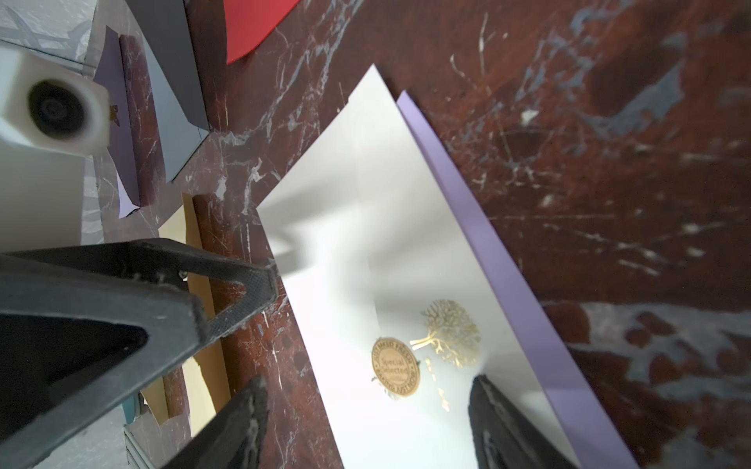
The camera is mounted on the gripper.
<question>A list sorted from nearest to farthest from the camera puts the round gold seal before the lilac envelope at (593,435). Is that order correct or wrong?</question>
<answer>Wrong</answer>
<question>With fake shallow focus locked on the nearest part of the scene, which of the lilac envelope at (593,435) or the white envelope at (371,249) would look softer?</question>
<answer>The white envelope</answer>
<question>In the camera's view, should the gripper head right or left to get from the white envelope at (371,249) to the lilac envelope at (593,435)?</question>
<answer>Right</answer>
<question>To centre the lilac envelope at (593,435) in the next shot, should the wrist yaw right or left?</question>
<answer>Right</answer>
